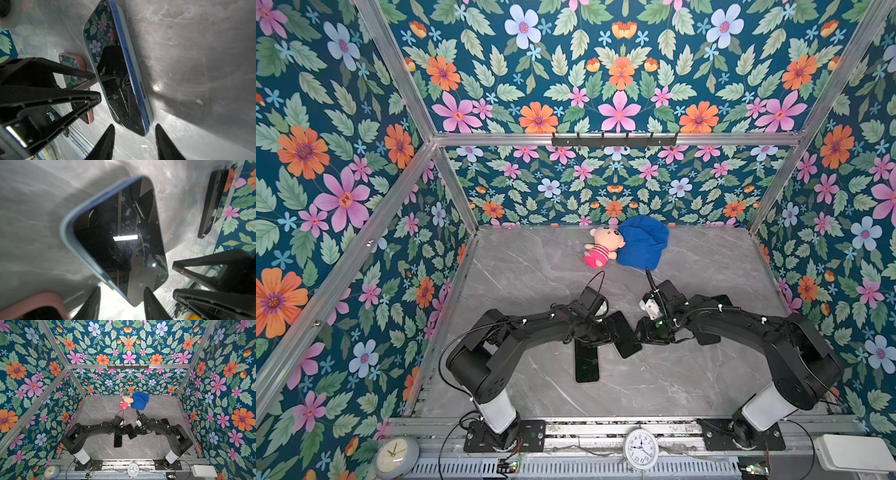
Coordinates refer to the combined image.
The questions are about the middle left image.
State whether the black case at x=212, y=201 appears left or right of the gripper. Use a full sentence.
Relative to my fingers, the black case at x=212, y=201 is on my right.
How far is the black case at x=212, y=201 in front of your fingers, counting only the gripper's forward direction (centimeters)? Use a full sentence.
Along the tool axis, the black case at x=212, y=201 sits beyond the tool tip by 17.0 cm.
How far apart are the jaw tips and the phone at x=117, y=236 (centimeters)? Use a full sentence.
The phone at x=117, y=236 is located 5.6 cm from the end effector's fingertips.
